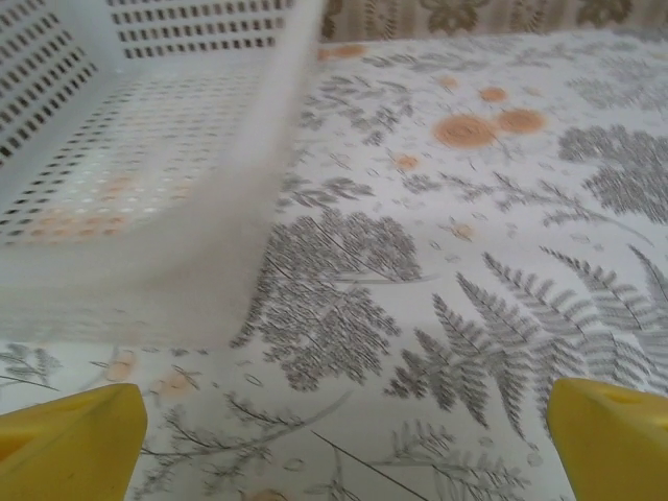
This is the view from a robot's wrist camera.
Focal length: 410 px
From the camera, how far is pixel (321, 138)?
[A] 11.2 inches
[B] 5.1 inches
[A] 11.2 inches

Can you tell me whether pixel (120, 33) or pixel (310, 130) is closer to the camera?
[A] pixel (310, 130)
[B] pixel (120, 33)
[A] pixel (310, 130)

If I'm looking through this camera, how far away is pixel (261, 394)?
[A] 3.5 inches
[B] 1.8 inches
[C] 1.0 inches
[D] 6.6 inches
[D] 6.6 inches

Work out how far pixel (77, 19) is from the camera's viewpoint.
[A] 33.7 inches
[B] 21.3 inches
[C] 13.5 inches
[C] 13.5 inches

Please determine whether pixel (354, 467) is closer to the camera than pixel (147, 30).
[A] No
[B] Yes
[B] Yes

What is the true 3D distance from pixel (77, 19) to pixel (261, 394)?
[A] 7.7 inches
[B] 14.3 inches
[B] 14.3 inches

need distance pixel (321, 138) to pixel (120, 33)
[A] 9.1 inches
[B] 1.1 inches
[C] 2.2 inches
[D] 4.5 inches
[A] 9.1 inches

